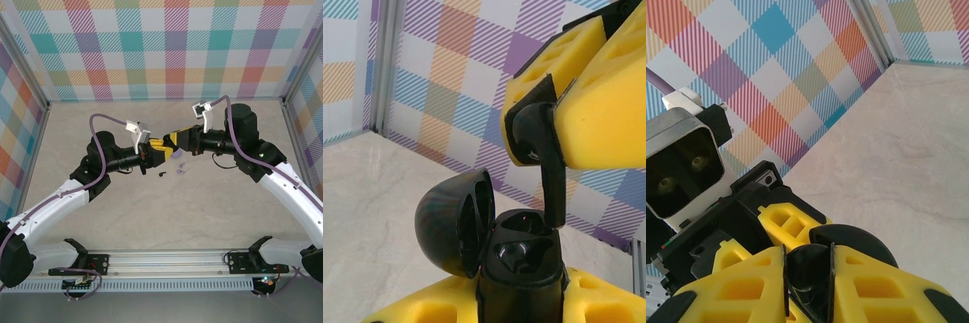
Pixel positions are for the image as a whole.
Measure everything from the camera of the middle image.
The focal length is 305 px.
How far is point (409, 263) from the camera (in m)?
0.47
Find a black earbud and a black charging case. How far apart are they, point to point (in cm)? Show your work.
Black earbud: at (543, 152), depth ≈ 7.5 cm
Black charging case: at (520, 296), depth ≈ 6.4 cm
Gap across the image ≈ 3.2 cm
Depth gap = 7.5 − 6.4 = 1.1 cm
Straight-line distance = √(gap across the image² + depth gap²) = √(3.2² + 1.1²) = 3.4 cm
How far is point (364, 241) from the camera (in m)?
0.48
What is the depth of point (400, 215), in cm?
55.8
